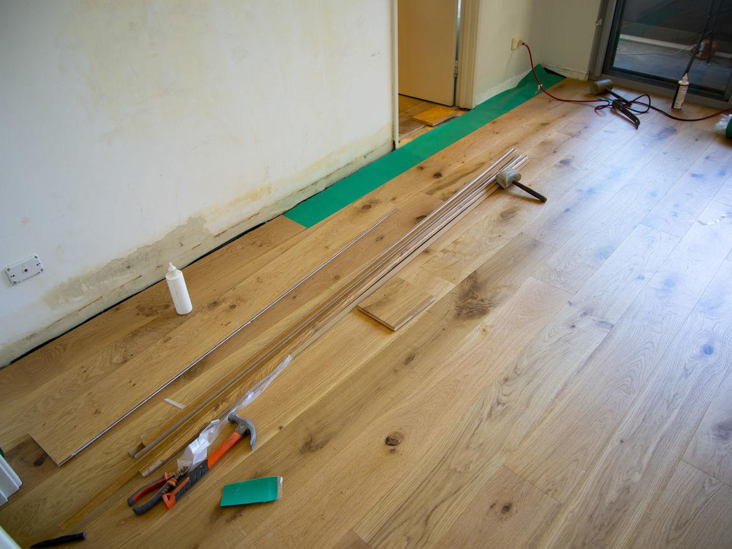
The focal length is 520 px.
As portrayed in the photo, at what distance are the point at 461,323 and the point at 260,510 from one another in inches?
43.0

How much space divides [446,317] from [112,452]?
1392 millimetres

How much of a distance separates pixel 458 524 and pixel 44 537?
4.16 ft

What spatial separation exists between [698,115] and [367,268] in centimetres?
288

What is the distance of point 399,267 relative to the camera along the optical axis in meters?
2.56

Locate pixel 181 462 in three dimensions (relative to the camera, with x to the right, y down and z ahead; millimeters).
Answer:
(-624, 636, 1767)

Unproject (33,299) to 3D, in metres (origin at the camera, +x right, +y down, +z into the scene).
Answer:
(-1.40, 0.11, 2.20)

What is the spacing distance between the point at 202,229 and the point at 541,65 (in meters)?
3.35

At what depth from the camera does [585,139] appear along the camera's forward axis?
3.57 meters

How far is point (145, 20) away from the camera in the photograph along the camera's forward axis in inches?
83.2

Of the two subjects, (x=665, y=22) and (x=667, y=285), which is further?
(x=665, y=22)

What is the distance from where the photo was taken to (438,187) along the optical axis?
3.15m

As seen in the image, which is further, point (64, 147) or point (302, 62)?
point (302, 62)

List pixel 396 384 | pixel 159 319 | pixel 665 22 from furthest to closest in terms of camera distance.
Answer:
pixel 665 22 → pixel 159 319 → pixel 396 384

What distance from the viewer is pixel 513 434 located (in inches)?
71.1

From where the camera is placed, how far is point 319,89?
2.92 m

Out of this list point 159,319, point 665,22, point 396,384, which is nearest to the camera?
point 396,384

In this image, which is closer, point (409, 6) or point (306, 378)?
point (306, 378)

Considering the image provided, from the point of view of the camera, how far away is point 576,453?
1.74 metres

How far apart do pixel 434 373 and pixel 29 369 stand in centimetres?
167

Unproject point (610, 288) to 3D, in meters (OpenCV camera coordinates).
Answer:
(1.11, 0.07, 2.38)

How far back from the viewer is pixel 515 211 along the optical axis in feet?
9.61

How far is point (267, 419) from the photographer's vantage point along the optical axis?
6.27 feet
